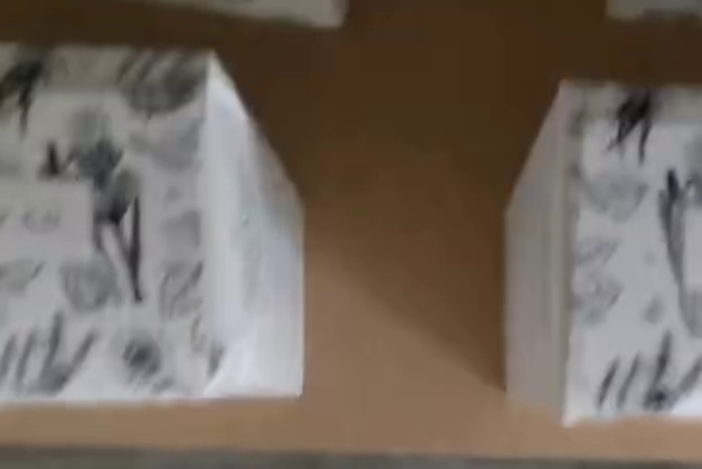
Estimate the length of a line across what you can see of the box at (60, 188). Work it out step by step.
Real size ≈ 6.4 cm
Edge pixels: (60, 49), (60, 400)
Apparent size = 400 − 49 = 351 px
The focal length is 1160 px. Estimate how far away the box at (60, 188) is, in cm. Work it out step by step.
Distance = focal length × real size ÷ apparent size = 1160 × 6.4 ÷ 351 = 21.2 cm
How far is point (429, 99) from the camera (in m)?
0.400
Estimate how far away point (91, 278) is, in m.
0.211
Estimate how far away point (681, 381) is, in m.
0.214
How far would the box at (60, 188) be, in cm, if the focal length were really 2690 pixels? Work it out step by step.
Distance = focal length × real size ÷ apparent size = 2690 × 6.4 ÷ 351 = 49.0 cm
